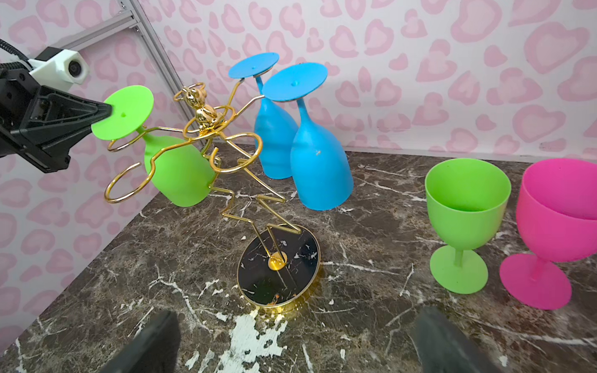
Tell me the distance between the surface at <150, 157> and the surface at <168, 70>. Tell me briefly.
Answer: Approximately 0.582 m.
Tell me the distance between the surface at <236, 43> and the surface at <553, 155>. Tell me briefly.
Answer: Approximately 0.710 m.
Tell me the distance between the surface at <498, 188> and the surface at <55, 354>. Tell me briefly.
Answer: Approximately 0.766 m.
